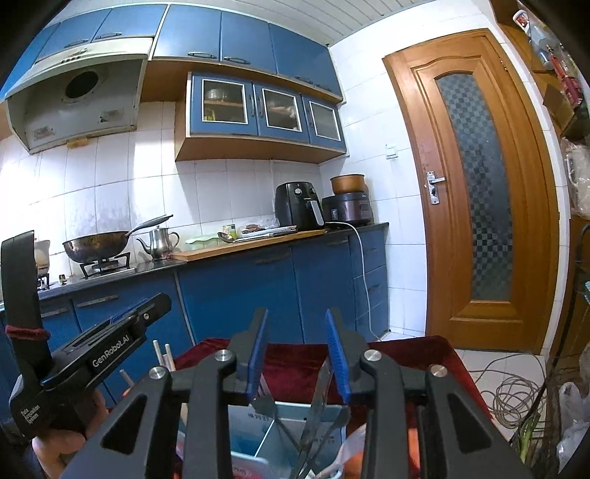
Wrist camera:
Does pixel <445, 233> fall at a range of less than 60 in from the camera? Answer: Yes
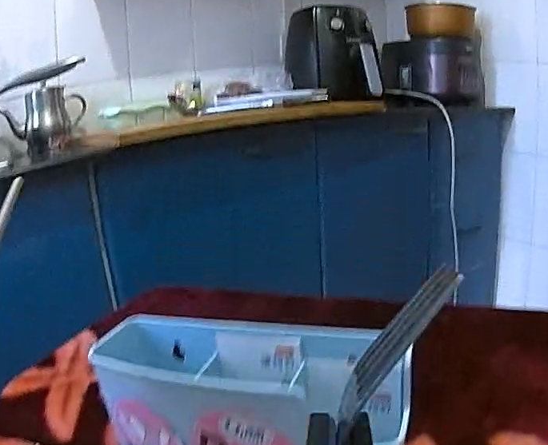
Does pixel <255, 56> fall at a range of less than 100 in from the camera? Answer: Yes
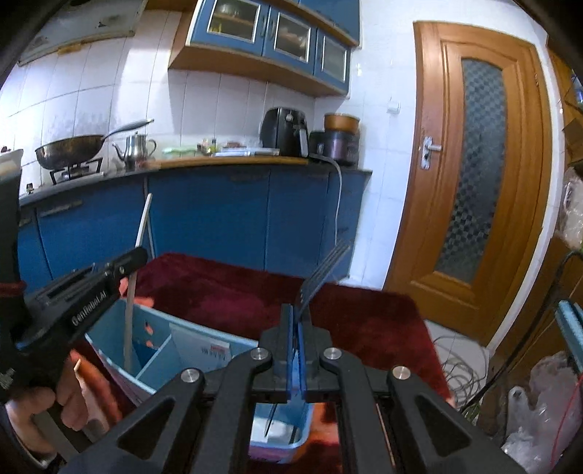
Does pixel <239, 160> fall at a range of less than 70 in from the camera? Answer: Yes
